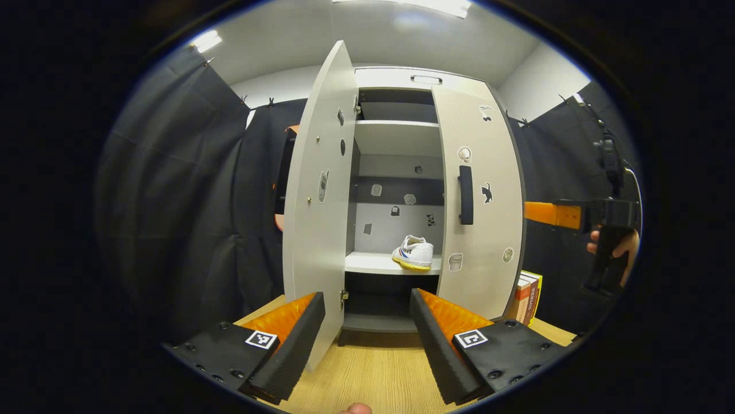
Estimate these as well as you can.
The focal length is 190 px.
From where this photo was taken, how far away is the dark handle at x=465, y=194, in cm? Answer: about 36.6 cm
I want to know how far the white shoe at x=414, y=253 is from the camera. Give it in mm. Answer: about 396 mm
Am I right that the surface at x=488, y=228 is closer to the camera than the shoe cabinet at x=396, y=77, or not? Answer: yep
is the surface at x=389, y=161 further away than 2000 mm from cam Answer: nope
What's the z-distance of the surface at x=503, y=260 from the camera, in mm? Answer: about 361 mm
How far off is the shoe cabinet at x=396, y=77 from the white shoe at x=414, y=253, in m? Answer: about 0.644 m
